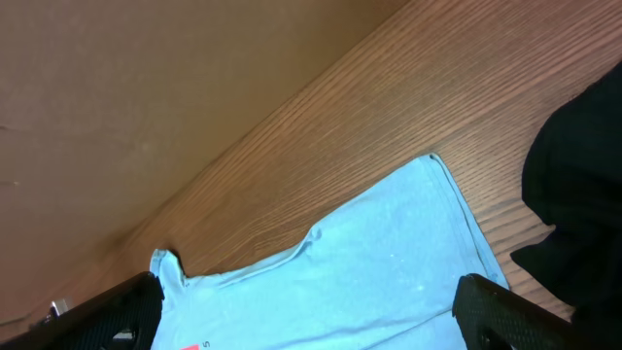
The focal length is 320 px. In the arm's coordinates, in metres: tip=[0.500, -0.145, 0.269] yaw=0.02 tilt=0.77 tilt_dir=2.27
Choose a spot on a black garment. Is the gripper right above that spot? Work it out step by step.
Black garment: at (573, 163)
Spot straight below the gripper: (447, 240)
Gap right in the image ≈ 0.106 m
Gap up in the image ≈ 0.070 m
Image right, in the arm's axes = (cos(yaw), sin(yaw)) = (cos(0.02), sin(0.02)) = (1.000, 0.020)
Image up, in the arm's axes = (-sin(yaw), cos(yaw)) = (-0.020, 1.000)
Move = gap right × image right + gap up × image up = 0.106 × (1.000, 0.020) + 0.070 × (-0.020, 1.000) = (0.105, 0.072) m
Target = tip + move = (0.500, -0.145) + (0.105, 0.072) = (0.605, -0.073) m
Distance to move = √(0.105² + 0.072²) = 0.127 m
Lined up (within 0.02 m)? 0.127 ≥ 0.02, so no
